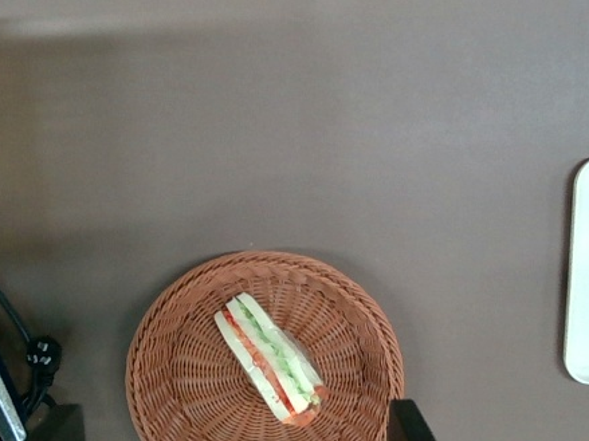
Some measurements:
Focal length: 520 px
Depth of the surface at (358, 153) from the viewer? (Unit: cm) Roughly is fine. about 56 cm
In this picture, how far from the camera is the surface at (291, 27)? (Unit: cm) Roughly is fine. about 55 cm
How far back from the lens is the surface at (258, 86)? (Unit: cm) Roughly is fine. about 55 cm
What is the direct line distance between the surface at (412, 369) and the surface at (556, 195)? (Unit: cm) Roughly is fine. about 25 cm
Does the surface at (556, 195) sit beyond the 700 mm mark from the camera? no
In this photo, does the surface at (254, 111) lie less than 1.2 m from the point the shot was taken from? yes
